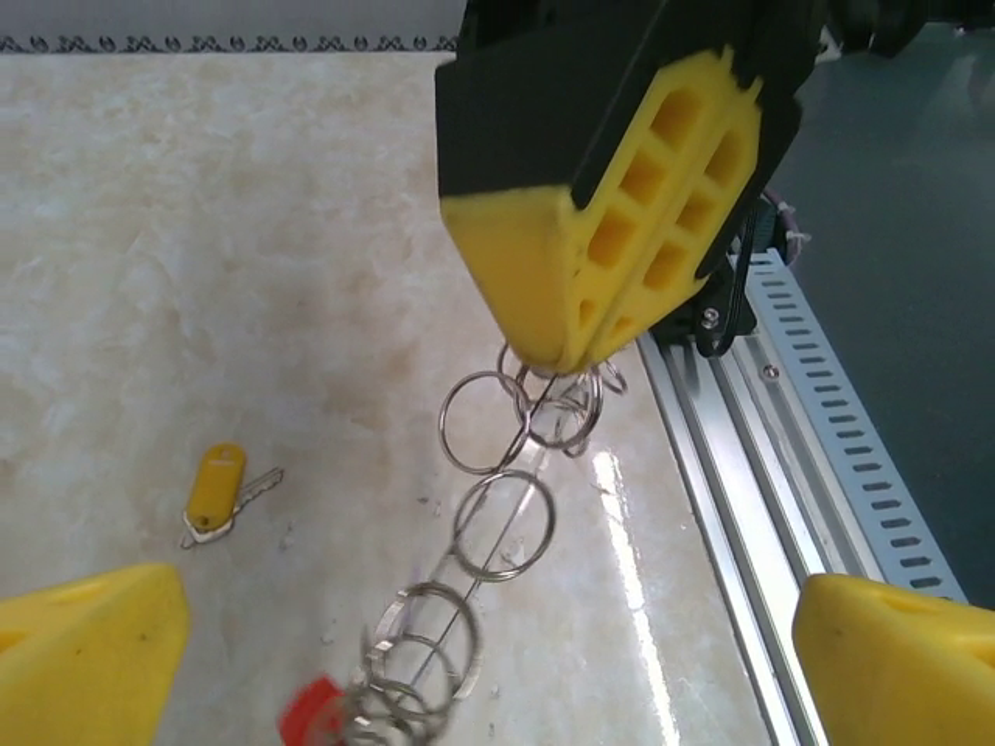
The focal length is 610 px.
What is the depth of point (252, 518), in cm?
31.3
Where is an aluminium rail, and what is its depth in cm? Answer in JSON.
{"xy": [793, 435], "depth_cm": 36.5}
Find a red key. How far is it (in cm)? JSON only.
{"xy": [310, 717], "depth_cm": 26.7}
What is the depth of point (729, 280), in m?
0.407
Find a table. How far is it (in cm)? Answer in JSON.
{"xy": [233, 233], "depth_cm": 41.6}
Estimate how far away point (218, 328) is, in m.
0.374
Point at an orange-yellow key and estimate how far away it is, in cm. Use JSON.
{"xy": [216, 490], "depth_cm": 31.4}
